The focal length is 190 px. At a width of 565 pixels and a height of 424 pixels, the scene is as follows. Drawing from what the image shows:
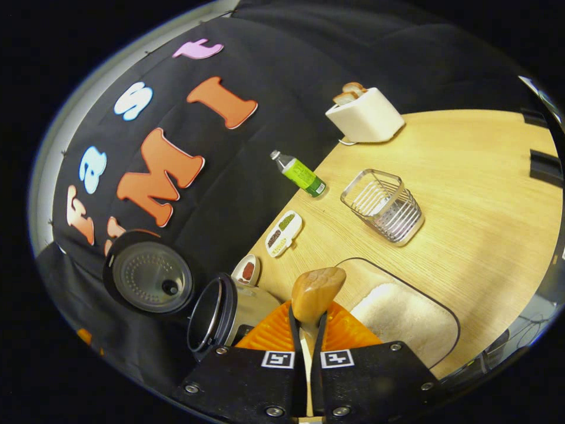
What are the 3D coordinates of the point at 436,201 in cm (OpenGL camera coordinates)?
(24.4, 2.1, -22.5)

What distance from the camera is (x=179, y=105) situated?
21.80 inches

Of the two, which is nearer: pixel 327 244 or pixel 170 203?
pixel 327 244

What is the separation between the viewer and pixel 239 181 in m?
0.726

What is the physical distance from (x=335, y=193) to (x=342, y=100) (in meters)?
0.310

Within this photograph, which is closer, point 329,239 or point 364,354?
point 364,354

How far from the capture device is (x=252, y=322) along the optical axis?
9.13 inches

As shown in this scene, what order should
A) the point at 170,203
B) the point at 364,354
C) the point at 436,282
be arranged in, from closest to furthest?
the point at 364,354 → the point at 436,282 → the point at 170,203

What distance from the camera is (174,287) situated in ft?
1.166

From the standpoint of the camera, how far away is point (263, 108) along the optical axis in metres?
0.641

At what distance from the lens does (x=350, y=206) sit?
27.5cm

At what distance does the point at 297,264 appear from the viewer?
17.79 inches

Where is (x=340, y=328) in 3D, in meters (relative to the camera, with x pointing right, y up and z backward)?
(0.033, -0.080, -0.089)

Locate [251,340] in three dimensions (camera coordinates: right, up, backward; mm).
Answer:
(-20, -79, -80)

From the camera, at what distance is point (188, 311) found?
36.4cm

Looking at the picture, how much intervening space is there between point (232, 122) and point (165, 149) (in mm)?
293

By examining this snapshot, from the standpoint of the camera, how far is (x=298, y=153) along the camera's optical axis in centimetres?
74.0

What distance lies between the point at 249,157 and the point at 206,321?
0.636m

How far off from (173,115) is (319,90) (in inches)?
24.19

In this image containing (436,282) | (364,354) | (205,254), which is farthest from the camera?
(205,254)

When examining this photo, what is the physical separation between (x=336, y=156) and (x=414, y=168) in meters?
0.395

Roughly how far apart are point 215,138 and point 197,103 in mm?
198

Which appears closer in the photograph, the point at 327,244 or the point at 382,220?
the point at 382,220
